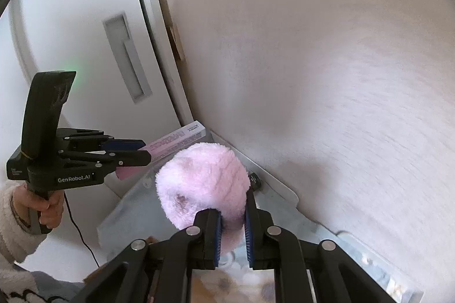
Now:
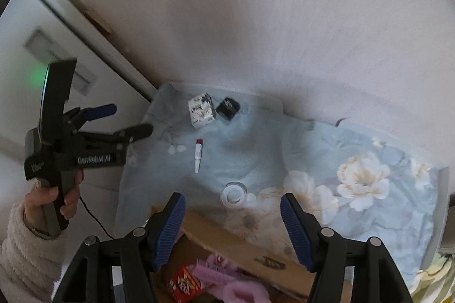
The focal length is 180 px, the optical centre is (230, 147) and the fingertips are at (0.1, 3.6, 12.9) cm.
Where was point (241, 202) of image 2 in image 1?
[226, 266]
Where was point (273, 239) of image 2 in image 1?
out of view
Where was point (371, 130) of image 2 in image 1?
[363, 247]
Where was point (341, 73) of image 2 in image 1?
[358, 197]
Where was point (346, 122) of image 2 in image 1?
[345, 235]
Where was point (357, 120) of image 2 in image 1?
[356, 236]
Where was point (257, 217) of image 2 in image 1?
[233, 284]
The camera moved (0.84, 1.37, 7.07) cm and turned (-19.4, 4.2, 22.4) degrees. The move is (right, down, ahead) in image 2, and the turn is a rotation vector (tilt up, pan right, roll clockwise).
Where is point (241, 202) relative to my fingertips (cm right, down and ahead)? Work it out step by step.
Same point in image 1: (226, 266)
Lens distortion: too large to triangulate
Estimated depth ≈ 27.2 cm
Right of the camera ≈ 1.8 cm
Down from the camera ≈ 8.5 cm
From the fingertips = (right, down, depth) - fingertips = (1.8, 8.5, 27.2) - (0.1, 3.6, 12.9) = (1.7, 4.9, 14.3) cm
Between the fingers? no
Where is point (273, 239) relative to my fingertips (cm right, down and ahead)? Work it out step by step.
Same point in image 1: out of view, so can't triangulate
Estimated depth ≈ 24.2 cm
Right of the camera ≈ 6.5 cm
Down from the camera ≈ 14.0 cm
From the fingertips = (right, down, depth) - fingertips = (6.5, 14.0, 24.2) - (0.1, 3.6, 12.9) = (6.4, 10.4, 11.3) cm
Between the fingers? no
